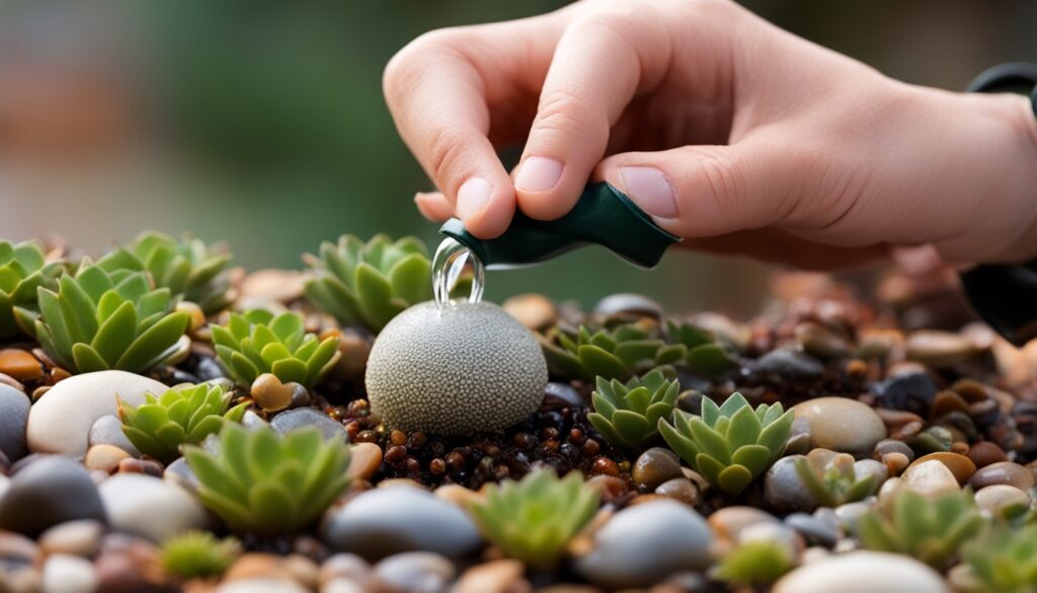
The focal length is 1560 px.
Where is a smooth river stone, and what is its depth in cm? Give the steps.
Location: (82, 409)
Endpoints: (28, 438), (147, 377)
Apparent size = sqrt((147 - 28)^2 + (438 - 377)^2) = 134 px
True size ≈ 3.0 cm
Distance from the camera = focal length * true size / apparent size = 1560 * 3.0 / 134 = 34.9 cm
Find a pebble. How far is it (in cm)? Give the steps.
Location: (400, 525)
Endpoints: (324, 521), (477, 530)
Apparent size = sqrt((477 - 324)^2 + (530 - 521)^2) = 153 px
True size ≈ 3.0 cm
Distance from the camera = focal length * true size / apparent size = 1560 * 3.0 / 153 = 30.6 cm
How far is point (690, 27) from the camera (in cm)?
43.0
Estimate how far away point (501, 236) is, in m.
0.378
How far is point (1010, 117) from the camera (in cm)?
44.6
